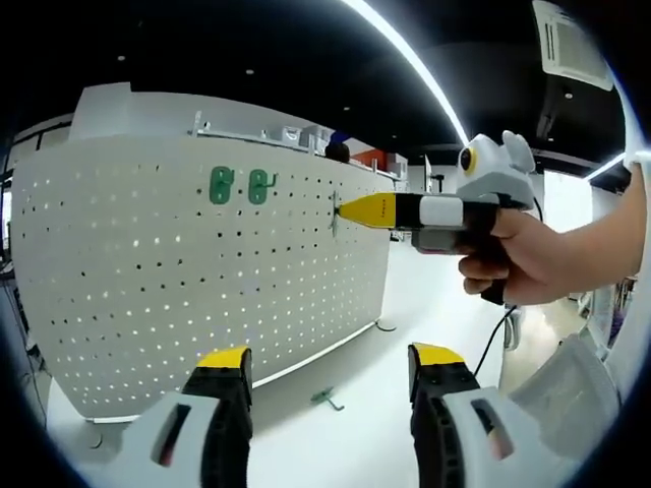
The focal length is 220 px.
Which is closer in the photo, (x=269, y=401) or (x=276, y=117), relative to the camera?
(x=269, y=401)

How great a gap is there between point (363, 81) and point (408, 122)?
1.426 meters

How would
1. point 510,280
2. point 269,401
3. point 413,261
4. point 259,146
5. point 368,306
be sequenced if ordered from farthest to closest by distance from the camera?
point 413,261 → point 368,306 → point 269,401 → point 259,146 → point 510,280

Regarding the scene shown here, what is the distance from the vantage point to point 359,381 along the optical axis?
32.9 cm

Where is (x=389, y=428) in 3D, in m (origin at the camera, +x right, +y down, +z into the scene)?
(0.088, 0.261, 0.220)

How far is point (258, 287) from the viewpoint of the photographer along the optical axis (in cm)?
28.1

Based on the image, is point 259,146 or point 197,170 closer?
point 197,170

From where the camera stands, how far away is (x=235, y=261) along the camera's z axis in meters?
0.251

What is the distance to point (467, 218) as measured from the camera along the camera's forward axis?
0.430ft

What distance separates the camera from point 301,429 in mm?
221

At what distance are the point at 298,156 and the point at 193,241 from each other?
184 mm

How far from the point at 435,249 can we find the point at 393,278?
0.810m

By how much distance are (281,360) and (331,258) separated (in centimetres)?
20.1

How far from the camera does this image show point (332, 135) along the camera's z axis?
3.432 meters

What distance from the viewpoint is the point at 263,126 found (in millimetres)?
2603

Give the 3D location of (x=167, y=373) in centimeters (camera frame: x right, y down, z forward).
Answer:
(-21.4, 16.6, 18.8)

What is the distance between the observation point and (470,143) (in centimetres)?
15.4

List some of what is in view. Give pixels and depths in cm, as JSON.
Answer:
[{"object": "pegboard", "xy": [203, 275], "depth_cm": 22.3}, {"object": "table", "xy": [366, 427], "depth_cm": 22.6}]
